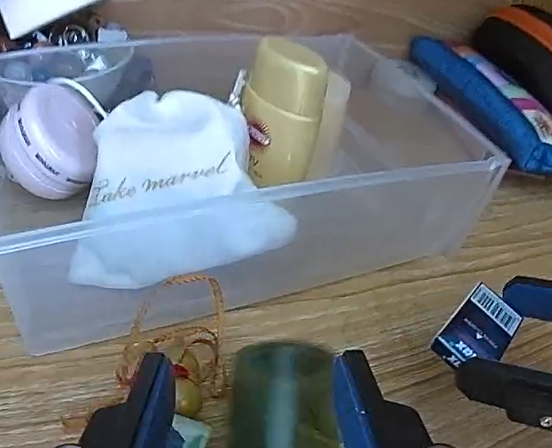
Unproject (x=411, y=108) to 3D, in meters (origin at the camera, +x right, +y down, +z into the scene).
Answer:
(0.088, -0.075, 0.302)

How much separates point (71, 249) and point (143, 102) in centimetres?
9.4

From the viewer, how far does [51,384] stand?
0.591 ft

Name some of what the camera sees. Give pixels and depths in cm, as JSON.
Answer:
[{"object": "blurred green bottle", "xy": [282, 428], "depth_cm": 14.7}]

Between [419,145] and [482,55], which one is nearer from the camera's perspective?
[419,145]

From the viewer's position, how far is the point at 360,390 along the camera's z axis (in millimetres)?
99

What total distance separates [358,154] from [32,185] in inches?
8.84

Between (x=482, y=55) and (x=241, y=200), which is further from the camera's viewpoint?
(x=482, y=55)

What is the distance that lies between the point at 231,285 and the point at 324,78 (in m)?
0.101

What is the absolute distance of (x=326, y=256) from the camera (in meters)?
0.234

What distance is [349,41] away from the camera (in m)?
0.340

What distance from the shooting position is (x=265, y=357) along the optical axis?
0.532ft

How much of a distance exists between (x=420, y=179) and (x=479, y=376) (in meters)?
0.097

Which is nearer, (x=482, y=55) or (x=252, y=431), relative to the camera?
(x=252, y=431)

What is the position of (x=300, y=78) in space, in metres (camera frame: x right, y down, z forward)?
(0.011, -0.064, 0.208)

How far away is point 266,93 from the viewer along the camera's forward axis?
0.221m

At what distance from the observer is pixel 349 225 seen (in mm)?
223

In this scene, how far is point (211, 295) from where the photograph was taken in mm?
215
